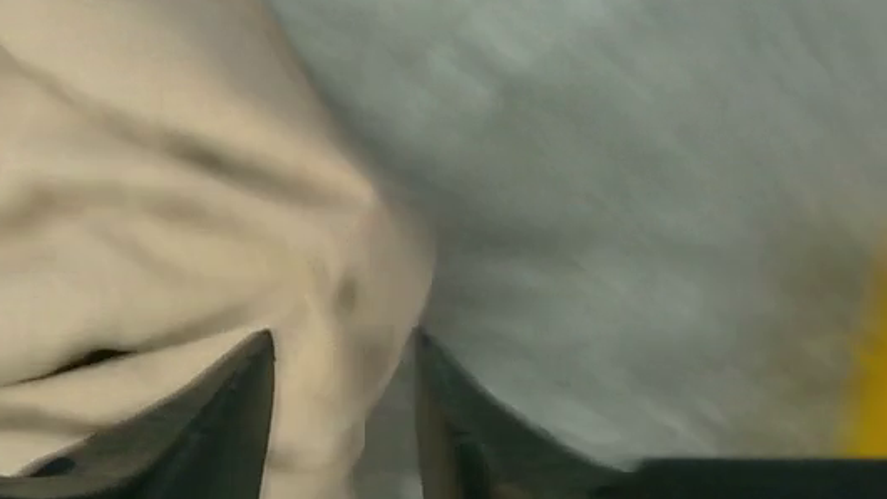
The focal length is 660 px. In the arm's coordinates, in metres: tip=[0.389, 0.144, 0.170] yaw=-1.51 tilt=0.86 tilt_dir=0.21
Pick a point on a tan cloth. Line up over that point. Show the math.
Tan cloth: pixel (77, 158)
Spot straight below the gripper: (419, 298)
Error right in the picture ≈ -0.170 m
Error up in the picture ≈ 0.069 m
Picture right, in the arm's axes = (cos(yaw), sin(yaw)) = (cos(-1.51), sin(-1.51)) = (0.061, -0.998)
Picture up, in the arm's axes = (-sin(yaw), cos(yaw)) = (0.998, 0.061)
Move = error right × picture right + error up × picture up = -0.170 × (0.061, -0.998) + 0.069 × (0.998, 0.061) = (0.058, 0.174) m
Goal = tip + move = (0.389, 0.144) + (0.058, 0.174) = (0.447, 0.318) m
Length of the move = √(0.058² + 0.174²) = 0.183 m
Already lined up (within 0.02 m)? 0.183 ≥ 0.02, so no
